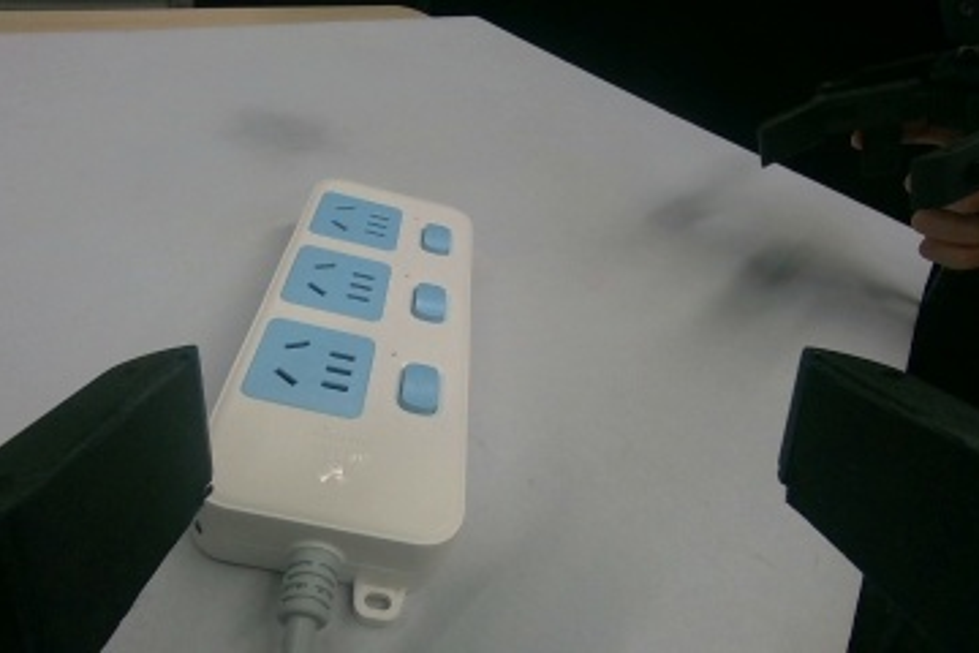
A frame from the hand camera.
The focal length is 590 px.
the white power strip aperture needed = 0.074 metres
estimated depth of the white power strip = 0.165 metres
